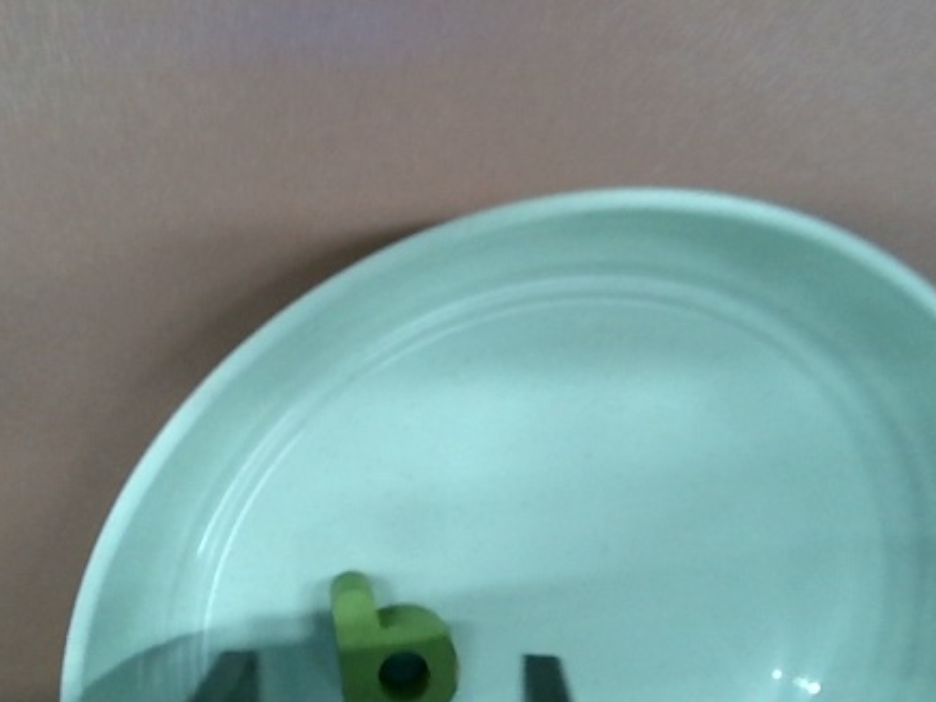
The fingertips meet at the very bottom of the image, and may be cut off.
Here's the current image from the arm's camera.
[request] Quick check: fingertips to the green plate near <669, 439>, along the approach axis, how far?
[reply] Approximately 1.2 cm
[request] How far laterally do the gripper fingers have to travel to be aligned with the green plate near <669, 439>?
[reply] Right by 5.6 cm
